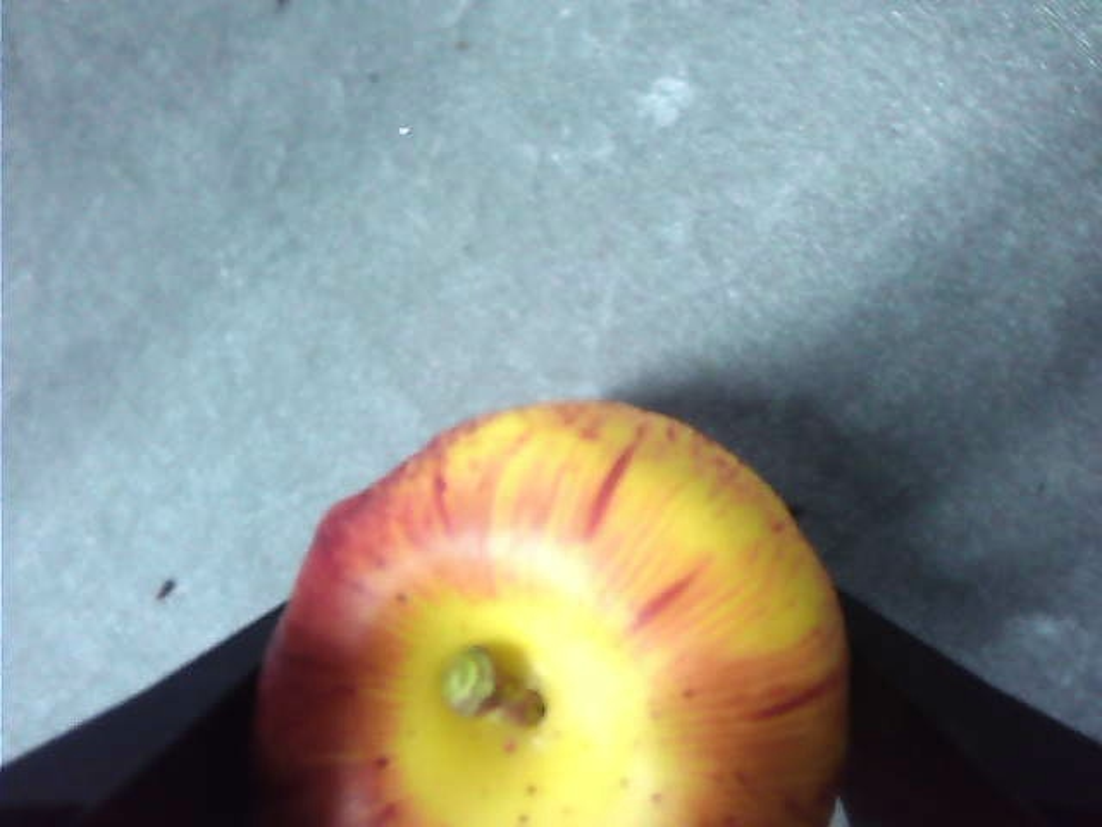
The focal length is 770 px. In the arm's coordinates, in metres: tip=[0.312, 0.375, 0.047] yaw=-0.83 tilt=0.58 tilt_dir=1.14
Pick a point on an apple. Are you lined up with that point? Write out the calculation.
Apple: pixel (569, 638)
Where the gripper would land: (570, 597)
Offset right in the picture ~ 0.011 m
Offset up in the picture ~ 0.001 m
Picture right, in the arm's axes = (cos(yaw), sin(yaw)) = (cos(-0.83), sin(-0.83)) = (0.675, -0.738)
Picture up, in the arm's axes = (-sin(yaw), cos(yaw)) = (0.738, 0.675)
Move = offset right * picture right + offset up * picture up = 0.011 * (0.675, -0.738) + 0.001 * (0.738, 0.675) = (0.008, -0.007) m
Target = tip + move = (0.312, 0.375) + (0.008, -0.007) = (0.320, 0.368) m
Length of the move = sqrt(0.008**2 + (-0.007)**2) = 0.011 m
Lined up (within 0.02 m)? 0.011 < 0.02, so yes
